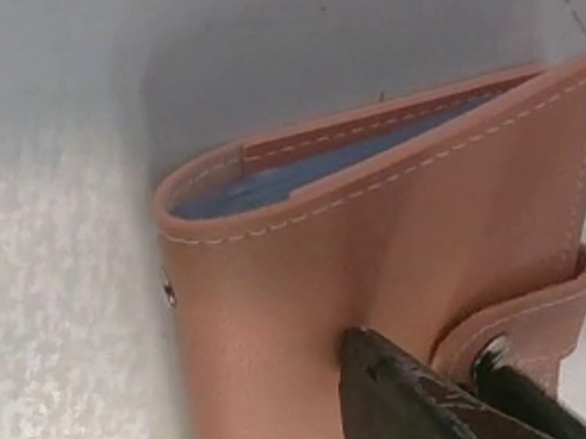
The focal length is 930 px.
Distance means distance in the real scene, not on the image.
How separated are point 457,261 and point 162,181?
0.05 meters

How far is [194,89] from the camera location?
0.14 meters

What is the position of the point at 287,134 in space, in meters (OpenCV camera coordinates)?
(-0.001, -0.013, 0.146)

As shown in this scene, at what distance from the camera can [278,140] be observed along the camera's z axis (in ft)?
0.48

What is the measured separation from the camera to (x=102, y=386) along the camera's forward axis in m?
0.16

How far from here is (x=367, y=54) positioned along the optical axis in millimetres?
147

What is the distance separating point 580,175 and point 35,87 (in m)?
0.10

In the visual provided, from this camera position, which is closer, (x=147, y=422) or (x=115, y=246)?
(x=115, y=246)

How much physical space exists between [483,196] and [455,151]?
13 mm

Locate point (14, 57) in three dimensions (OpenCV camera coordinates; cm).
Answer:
(-3.7, -2.2, 12.0)

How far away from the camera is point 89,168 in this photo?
5.34 inches

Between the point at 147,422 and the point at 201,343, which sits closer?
the point at 201,343

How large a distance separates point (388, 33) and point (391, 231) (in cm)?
3.1

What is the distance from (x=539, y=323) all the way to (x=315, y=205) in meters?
0.06

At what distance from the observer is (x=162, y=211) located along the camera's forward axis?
13.8 cm

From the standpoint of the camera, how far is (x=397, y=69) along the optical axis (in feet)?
0.50

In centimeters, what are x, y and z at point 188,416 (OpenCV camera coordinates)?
(-2.1, 3.8, 17.8)

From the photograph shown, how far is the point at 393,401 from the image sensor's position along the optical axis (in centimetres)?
11.9

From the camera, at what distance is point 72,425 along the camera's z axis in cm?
16.6
